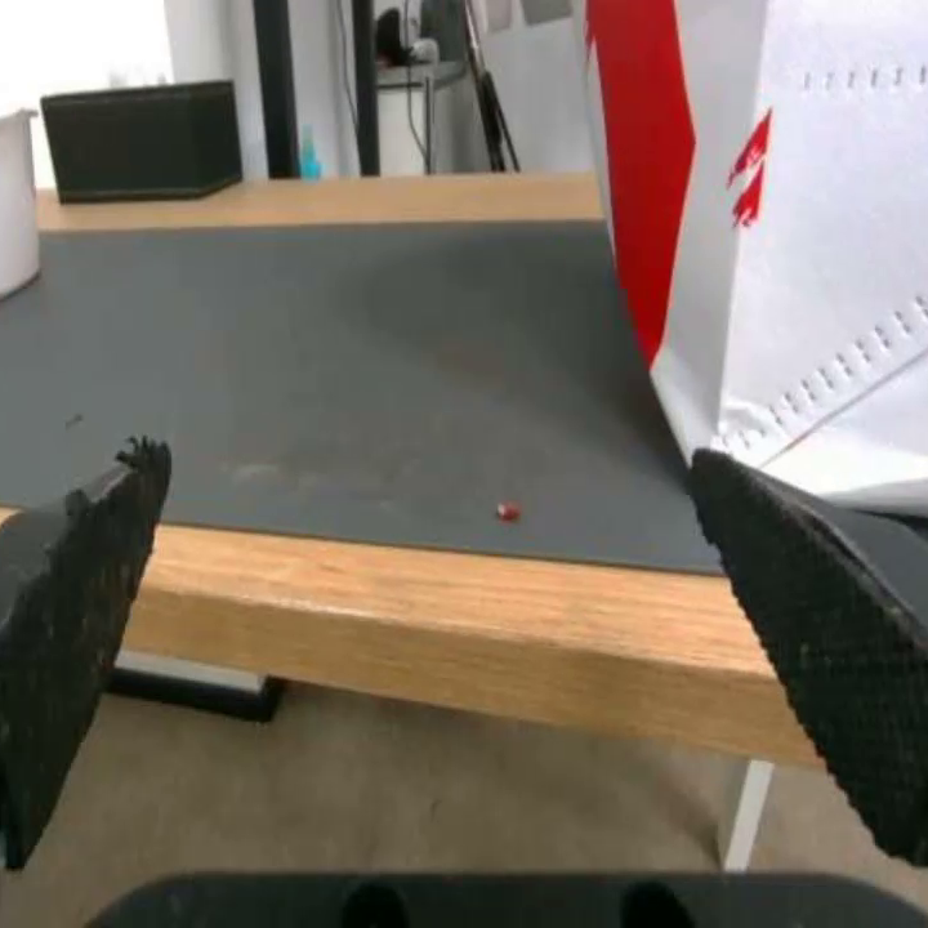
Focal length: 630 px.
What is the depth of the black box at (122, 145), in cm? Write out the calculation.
Real size ~ 23.0 cm
Edges: (50, 152), (238, 136)
Apparent size = sqrt((238 - 50)**2 + (152 - 136)**2) = 189 px
Depth = focal length * real size / apparent size = 630 * 23.0 / 189 = 76.7 cm
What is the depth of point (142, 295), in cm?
47.0
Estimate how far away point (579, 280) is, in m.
0.433
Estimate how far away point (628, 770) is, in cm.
110.7
